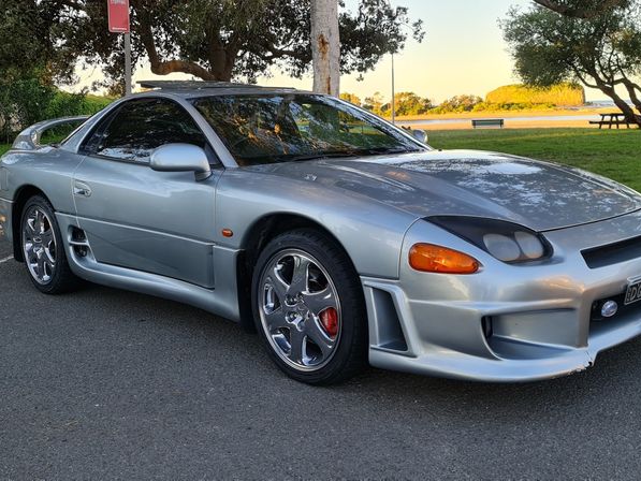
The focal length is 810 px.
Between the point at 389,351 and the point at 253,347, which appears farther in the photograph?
the point at 253,347

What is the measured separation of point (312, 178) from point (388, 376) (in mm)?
972

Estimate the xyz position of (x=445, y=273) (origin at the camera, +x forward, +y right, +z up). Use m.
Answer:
(3.10, 0.48, -0.13)

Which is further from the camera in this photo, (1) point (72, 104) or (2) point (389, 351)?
(1) point (72, 104)

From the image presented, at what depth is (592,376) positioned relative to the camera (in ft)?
11.8

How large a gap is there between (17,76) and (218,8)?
16.8 feet

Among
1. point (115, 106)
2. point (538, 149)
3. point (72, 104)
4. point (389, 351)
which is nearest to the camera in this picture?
point (389, 351)

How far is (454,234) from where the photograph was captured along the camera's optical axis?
3.15 meters

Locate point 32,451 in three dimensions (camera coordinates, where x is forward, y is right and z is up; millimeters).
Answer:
(3087, -1073, -789)

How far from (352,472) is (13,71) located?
14770 mm

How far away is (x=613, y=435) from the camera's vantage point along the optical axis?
3.00 metres

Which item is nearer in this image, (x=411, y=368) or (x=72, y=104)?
(x=411, y=368)

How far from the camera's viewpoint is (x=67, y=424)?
3331 mm

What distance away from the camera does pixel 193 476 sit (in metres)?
2.84

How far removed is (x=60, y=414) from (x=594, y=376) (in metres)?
2.32

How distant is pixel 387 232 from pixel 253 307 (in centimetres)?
92

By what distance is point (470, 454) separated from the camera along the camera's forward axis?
2910 mm

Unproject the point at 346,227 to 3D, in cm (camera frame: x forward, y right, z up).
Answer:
(336, 11, 6)

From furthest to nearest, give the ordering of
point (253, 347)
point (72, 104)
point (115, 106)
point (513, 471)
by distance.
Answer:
point (72, 104) → point (115, 106) → point (253, 347) → point (513, 471)

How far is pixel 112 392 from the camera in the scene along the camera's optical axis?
366 cm

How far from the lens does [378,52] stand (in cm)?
1891

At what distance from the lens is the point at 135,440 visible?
3141 millimetres

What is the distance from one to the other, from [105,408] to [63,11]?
1418 centimetres
